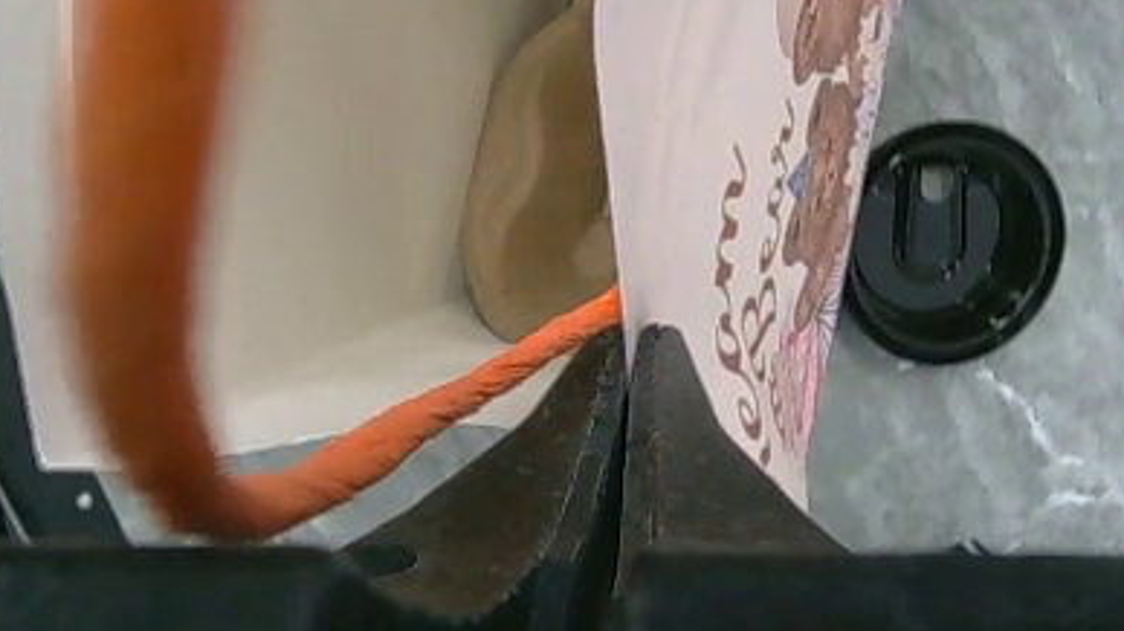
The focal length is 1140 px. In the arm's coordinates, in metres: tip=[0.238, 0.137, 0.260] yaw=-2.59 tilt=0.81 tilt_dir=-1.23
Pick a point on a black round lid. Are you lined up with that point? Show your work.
Black round lid: pixel (960, 241)
Spot straight below the gripper: (517, 213)
Gap right in the image ≈ 0.167 m
Gap up in the image ≈ -0.016 m
Image right, in the arm's axes = (cos(yaw), sin(yaw)) = (cos(-2.59), sin(-2.59)) = (-0.852, -0.524)
Image up, in the arm's axes = (-sin(yaw), cos(yaw)) = (0.524, -0.852)
Move = gap right × image right + gap up × image up = 0.167 × (-0.852, -0.524) + (-0.016) × (0.524, -0.852) = (-0.151, -0.074) m
New position = tip + move = (0.238, 0.137) + (-0.151, -0.074) = (0.087, 0.063) m
Distance to move = √((-0.151)² + (-0.074)²) = 0.168 m
Lined up (within 0.02 m)? 0.168 ≥ 0.02, so no
